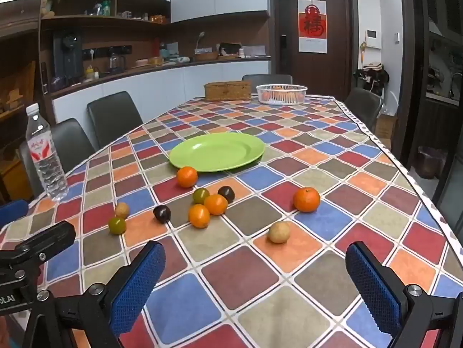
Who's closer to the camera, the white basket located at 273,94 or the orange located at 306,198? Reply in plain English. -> Comparing how far the white basket located at 273,94 and the orange located at 306,198 are from the camera, the nearer is the orange.
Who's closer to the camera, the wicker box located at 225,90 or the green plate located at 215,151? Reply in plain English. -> Comparing how far the wicker box located at 225,90 and the green plate located at 215,151 are from the camera, the nearer is the green plate.
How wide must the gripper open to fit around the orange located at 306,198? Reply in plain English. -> The orange located at 306,198 is roughly 4.0 centimetres across.
